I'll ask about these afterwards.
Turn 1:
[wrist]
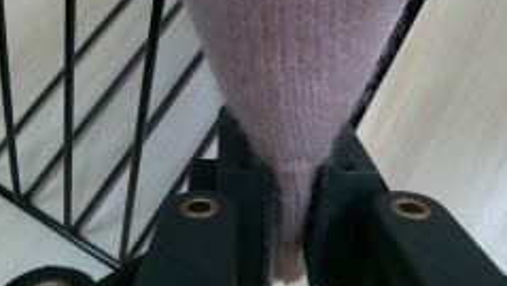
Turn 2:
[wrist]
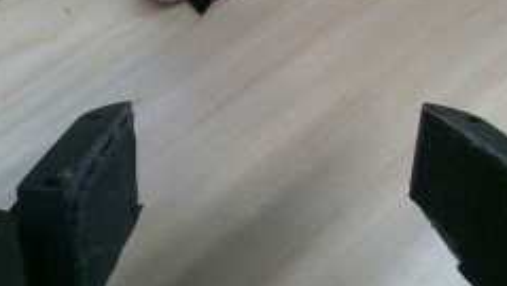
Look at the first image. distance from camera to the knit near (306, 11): 60 mm
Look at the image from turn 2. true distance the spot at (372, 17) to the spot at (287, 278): 95 mm
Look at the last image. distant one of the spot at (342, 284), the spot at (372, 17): the spot at (372, 17)
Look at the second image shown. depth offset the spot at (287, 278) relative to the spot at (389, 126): -20 mm
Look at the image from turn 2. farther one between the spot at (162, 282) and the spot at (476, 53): the spot at (476, 53)
